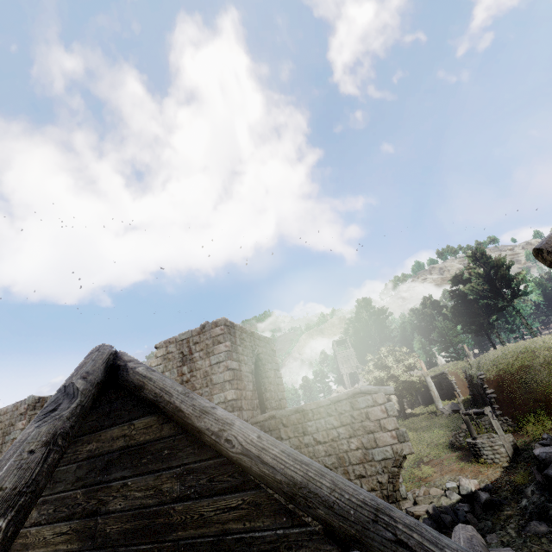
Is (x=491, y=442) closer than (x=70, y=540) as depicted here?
No

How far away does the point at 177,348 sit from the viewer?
13742mm

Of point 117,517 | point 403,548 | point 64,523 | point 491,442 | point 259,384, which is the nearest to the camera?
point 403,548

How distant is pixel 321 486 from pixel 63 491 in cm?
426

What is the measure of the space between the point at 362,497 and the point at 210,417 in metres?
1.84

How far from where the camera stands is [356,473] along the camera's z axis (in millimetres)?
9859

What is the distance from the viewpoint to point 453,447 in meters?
15.9

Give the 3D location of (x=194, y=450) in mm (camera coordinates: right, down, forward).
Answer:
(-1025, 2196, 3471)

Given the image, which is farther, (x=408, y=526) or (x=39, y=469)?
(x=39, y=469)

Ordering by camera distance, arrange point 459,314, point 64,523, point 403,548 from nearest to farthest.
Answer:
point 403,548 < point 64,523 < point 459,314

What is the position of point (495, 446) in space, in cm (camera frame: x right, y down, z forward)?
(1000, 776, 1257)

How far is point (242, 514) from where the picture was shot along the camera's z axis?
2.96m

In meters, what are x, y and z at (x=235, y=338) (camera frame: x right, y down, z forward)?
(-2.01, 3.07, 13.56)

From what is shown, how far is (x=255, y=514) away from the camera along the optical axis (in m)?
2.90

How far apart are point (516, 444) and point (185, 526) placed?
16044 mm

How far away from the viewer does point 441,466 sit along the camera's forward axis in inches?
571

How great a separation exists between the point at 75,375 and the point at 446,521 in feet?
41.3

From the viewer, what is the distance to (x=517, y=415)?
14914 mm

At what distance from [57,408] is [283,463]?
104 inches

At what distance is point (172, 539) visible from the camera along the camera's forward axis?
322cm

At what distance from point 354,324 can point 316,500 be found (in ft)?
186

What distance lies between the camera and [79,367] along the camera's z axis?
391 cm
